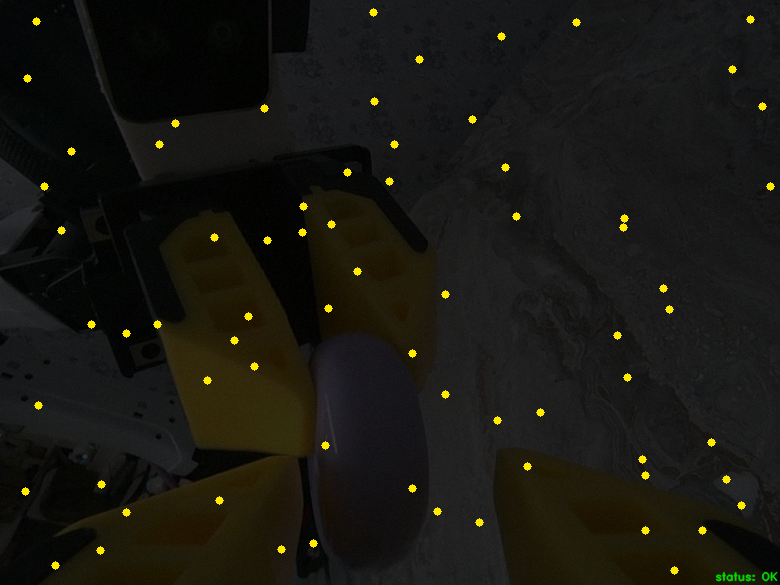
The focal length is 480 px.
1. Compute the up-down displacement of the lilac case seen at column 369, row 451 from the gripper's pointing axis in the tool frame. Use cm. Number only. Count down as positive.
-1.1
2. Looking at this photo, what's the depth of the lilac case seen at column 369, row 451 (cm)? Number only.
8.4
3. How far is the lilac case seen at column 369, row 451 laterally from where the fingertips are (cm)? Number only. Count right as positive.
-0.5
